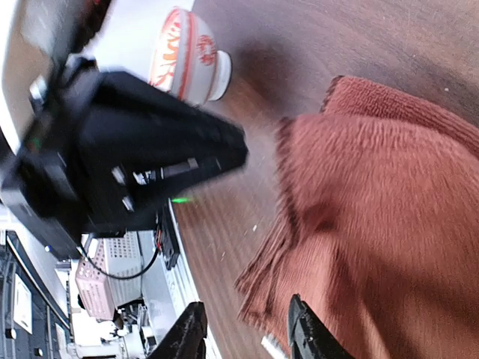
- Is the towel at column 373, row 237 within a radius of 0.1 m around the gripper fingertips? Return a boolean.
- true
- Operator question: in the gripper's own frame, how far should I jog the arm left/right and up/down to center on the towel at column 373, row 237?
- 0.050 m right / 0.029 m up
